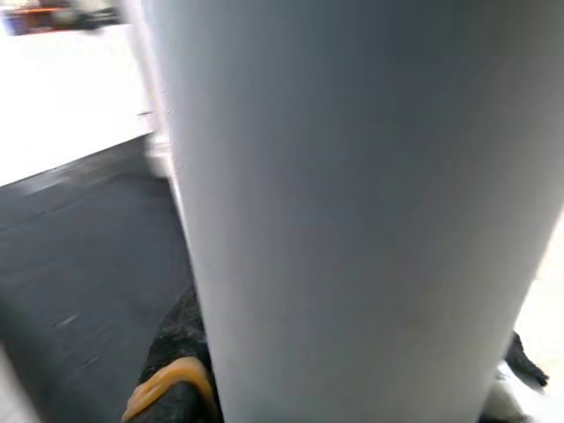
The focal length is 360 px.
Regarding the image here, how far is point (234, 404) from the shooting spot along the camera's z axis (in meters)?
0.066

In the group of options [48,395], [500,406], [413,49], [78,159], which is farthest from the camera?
[78,159]

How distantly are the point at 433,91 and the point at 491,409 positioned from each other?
5.9 centimetres

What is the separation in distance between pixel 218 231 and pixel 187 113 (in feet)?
0.060

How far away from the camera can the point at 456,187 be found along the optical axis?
44 millimetres

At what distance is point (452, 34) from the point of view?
0.125ft

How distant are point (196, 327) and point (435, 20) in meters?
0.063

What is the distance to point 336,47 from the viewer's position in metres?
0.040

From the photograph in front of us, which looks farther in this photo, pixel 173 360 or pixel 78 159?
pixel 78 159

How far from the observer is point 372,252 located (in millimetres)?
49

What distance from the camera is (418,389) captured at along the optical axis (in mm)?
60

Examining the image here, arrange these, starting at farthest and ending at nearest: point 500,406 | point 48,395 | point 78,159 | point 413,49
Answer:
point 78,159 > point 48,395 > point 500,406 > point 413,49

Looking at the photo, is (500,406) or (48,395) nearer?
(500,406)

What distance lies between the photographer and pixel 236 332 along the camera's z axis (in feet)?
0.201

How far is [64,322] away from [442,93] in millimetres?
329

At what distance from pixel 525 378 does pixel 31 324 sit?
336 mm

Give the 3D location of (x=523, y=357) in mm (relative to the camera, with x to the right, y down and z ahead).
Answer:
(43, 28, 65)

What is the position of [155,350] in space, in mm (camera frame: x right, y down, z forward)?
(-24, 27, 66)

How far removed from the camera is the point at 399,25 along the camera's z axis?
0.125ft

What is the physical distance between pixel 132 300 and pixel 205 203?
0.284 metres

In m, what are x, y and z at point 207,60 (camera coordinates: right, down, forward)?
(-0.010, -0.019, 0.045)

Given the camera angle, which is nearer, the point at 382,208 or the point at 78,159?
the point at 382,208

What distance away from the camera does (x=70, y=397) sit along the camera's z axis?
0.230m
